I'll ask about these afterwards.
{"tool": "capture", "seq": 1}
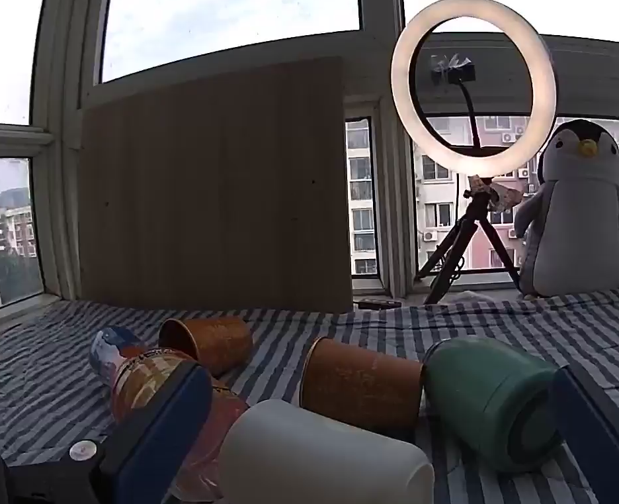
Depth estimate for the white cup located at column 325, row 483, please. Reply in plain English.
Roughly 16.0 cm from the viewpoint.
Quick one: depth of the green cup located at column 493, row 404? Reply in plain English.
20.7 cm.
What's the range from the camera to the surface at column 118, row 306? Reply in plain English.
I'd say 71.5 cm.
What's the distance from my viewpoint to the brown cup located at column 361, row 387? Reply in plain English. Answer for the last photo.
About 27.8 cm.
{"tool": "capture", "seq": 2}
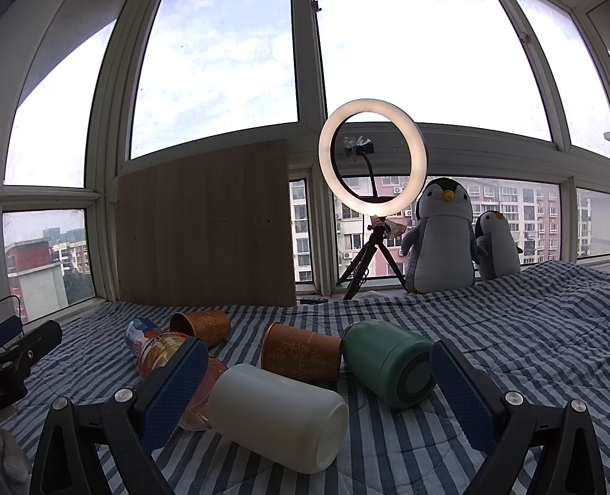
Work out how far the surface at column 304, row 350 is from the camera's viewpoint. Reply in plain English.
It's 27.6 cm away.
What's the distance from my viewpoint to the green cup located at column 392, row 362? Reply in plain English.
20.9 cm from the camera.
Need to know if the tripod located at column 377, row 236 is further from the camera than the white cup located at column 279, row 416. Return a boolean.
true
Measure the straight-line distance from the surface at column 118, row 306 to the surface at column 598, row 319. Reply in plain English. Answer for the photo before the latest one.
Roughly 78.6 cm in a straight line.
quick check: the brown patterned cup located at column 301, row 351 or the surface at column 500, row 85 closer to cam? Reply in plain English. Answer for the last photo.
The brown patterned cup located at column 301, row 351 is nearer the lens.
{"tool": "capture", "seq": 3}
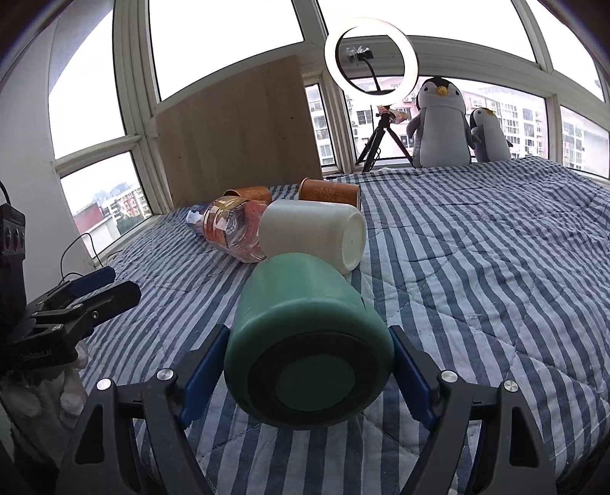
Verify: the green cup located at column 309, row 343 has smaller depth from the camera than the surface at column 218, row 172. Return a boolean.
true
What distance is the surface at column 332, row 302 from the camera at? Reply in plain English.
I'd say 8.0 cm.
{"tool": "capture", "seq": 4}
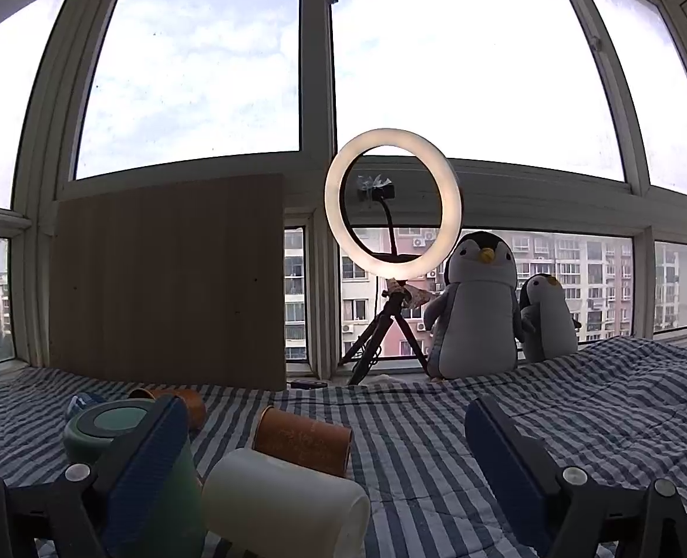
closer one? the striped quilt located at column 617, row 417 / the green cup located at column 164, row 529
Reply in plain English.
It's the green cup.
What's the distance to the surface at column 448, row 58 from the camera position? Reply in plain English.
Roughly 75.7 cm from the viewpoint.
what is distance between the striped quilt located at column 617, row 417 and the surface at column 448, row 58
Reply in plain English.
About 84.2 cm, straight-line.
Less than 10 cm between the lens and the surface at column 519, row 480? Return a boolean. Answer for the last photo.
true
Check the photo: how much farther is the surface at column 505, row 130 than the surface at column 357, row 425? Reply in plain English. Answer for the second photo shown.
By about 42.2 cm.
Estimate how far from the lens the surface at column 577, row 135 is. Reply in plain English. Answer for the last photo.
Roughly 78.2 cm from the viewpoint.
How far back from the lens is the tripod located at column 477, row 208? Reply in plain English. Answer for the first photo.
The camera is 55.0 cm from the tripod located at column 477, row 208.
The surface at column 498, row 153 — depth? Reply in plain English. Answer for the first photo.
About 48.9 cm from the camera.
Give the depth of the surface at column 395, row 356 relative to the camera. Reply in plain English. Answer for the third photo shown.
I'd estimate 9.1 cm.
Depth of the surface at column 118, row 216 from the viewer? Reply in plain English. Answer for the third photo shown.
Roughly 64.4 cm from the viewpoint.
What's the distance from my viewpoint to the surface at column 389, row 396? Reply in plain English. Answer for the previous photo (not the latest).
Somewhere near 11.9 cm.
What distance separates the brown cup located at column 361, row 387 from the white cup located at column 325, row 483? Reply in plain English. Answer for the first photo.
Approximately 12.3 cm.
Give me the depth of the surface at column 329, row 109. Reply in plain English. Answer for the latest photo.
Approximately 70.8 cm.
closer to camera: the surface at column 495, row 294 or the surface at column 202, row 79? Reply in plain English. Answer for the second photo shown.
Looks like the surface at column 495, row 294.
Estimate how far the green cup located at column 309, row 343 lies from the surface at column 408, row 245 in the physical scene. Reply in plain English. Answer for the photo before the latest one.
They're about 21.5 cm apart.
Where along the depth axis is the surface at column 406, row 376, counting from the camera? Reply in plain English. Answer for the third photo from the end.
About 20.8 cm from the camera.
